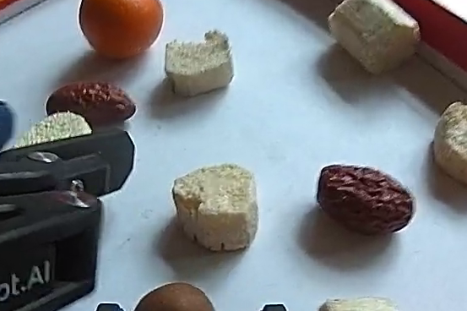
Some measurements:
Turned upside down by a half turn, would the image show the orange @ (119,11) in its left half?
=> No
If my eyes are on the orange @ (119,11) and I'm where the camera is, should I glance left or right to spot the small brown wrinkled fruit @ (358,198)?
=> Right
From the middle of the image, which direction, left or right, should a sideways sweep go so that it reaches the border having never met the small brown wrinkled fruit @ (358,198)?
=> Left
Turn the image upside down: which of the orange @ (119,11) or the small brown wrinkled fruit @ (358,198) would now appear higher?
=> The small brown wrinkled fruit
